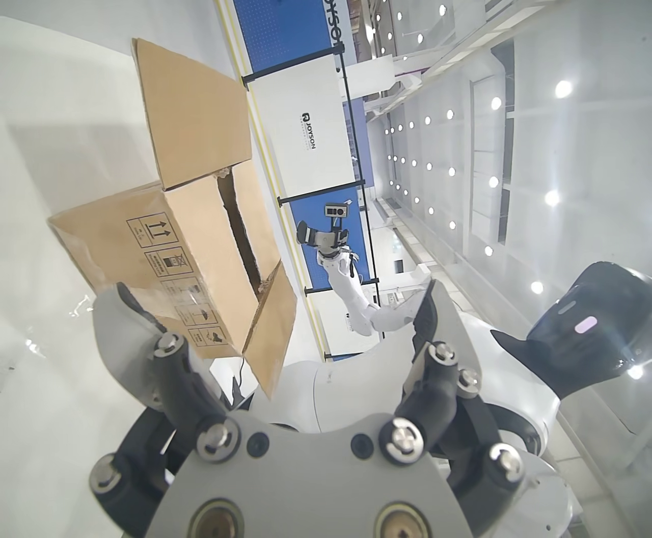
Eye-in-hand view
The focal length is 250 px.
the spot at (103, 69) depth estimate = 0.34 m
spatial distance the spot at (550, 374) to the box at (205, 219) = 0.64 m
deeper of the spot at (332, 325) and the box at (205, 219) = the spot at (332, 325)
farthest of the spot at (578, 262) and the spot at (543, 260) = the spot at (543, 260)
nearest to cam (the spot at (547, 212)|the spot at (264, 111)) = the spot at (264, 111)
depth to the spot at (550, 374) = 0.42 m
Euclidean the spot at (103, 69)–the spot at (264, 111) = 2.93 m
